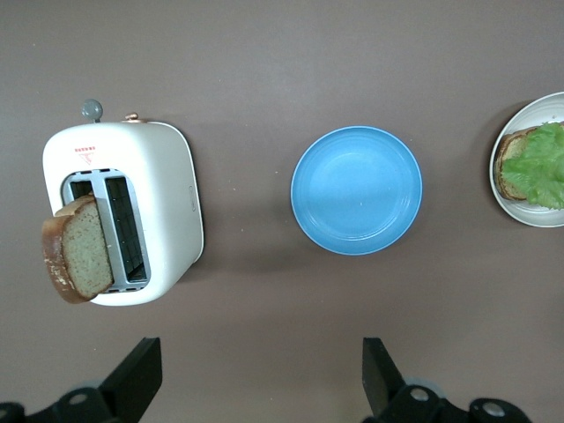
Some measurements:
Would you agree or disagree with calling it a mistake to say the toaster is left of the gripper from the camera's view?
disagree
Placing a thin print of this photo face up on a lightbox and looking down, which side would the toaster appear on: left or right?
left
